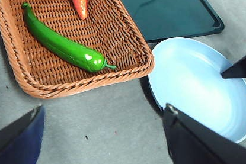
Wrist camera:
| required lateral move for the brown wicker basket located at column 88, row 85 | left |
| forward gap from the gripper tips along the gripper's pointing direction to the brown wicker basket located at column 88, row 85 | 18cm |
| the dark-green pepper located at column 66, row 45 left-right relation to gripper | left |
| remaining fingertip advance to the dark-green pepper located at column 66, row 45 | 24cm |
